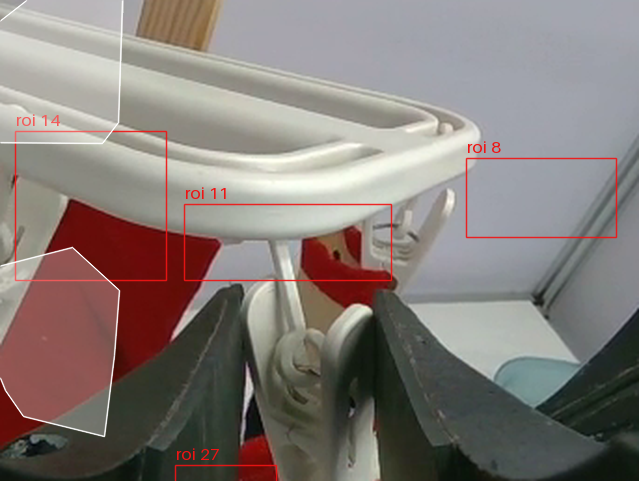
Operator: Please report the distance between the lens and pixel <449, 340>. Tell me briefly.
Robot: The picture puts pixel <449, 340> at a depth of 39.7 inches.
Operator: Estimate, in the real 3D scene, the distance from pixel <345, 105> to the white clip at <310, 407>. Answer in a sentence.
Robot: The real-world distance between pixel <345, 105> and the white clip at <310, 407> is approximately 3.6 inches.
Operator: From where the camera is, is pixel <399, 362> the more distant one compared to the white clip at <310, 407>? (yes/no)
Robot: No.
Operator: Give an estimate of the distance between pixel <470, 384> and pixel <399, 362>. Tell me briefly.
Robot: Going straight from pixel <470, 384> to pixel <399, 362> covers 0.5 inches.
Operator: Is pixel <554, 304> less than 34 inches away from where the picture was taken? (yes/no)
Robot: No.
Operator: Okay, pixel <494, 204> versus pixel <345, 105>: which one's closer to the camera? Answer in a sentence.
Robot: The nearer to the camera, of pixel <494, 204> and pixel <345, 105>, is pixel <345, 105>.
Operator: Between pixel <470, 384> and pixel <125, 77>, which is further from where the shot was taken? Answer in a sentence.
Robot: Seen from the camera, of pixel <125, 77> and pixel <470, 384> the further one is pixel <125, 77>.
